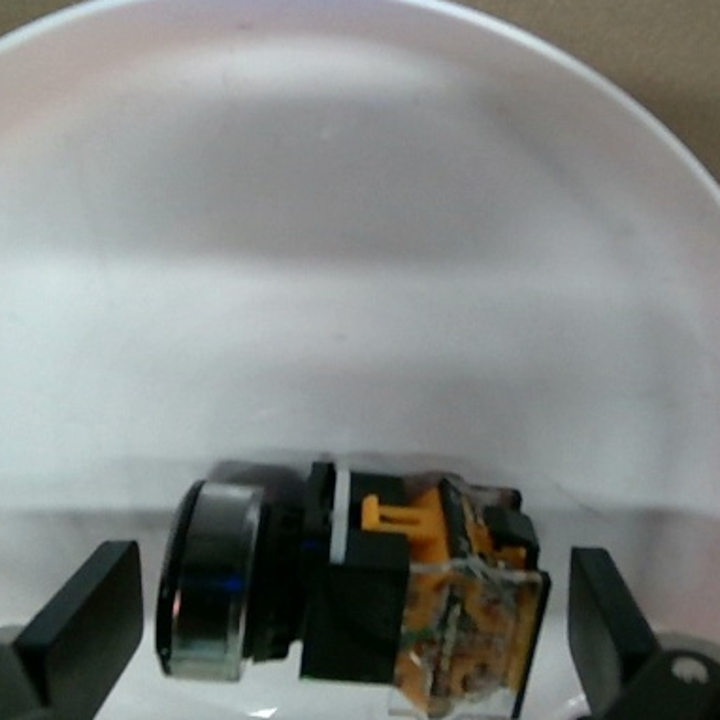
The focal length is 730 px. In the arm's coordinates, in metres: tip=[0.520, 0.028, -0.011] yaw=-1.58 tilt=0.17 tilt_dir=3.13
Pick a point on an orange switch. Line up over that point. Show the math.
Orange switch: at (370, 589)
Where the gripper would land: (361, 564)
Offset right in the picture ≈ 0.005 m
Offset up in the picture ≈ 0.021 m (as if seen from straight overhead; perspective puts the point's pixel below the landing spot)
Picture right, in the arm's axes = (cos(yaw), sin(yaw)) = (cos(-1.58), sin(-1.58)) = (-0.009, -1.000)
Picture up, in the arm's axes = (-sin(yaw), cos(yaw)) = (1.000, -0.009)
Move = offset right × picture right + offset up × picture up = 0.005 × (-0.009, -1.000) + 0.021 × (1.000, -0.009) = (0.021, -0.005) m
Goal = tip + move = (0.520, 0.028) + (0.021, -0.005) = (0.541, 0.023) m
Length of the move = √(0.021² + (-0.005)²) = 0.022 m
Lined up before moving (within 0.02 m)? 0.022 ≥ 0.02, so no
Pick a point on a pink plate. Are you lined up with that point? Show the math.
Pink plate: at (294, 221)
Where the gripper would land: (361, 564)
Offset right in the picture ≈ -0.009 m
Offset up in the picture ≈ 0.080 m
Picture right, in the arm's axes = (cos(yaw), sin(yaw)) = (cos(-1.58), sin(-1.58)) = (-0.009, -1.000)
Picture up, in the arm's axes = (-sin(yaw), cos(yaw)) = (1.000, -0.009)
Move = offset right × picture right + offset up × picture up = -0.009 × (-0.009, -1.000) + 0.080 × (1.000, -0.009) = (0.080, 0.008) m
Goal = tip + move = (0.520, 0.028) + (0.080, 0.008) = (0.600, 0.036) m
Length of the move = √(0.080² + 0.008²) = 0.080 m
Lined up (within 0.02 m)? 0.080 ≥ 0.02, so no
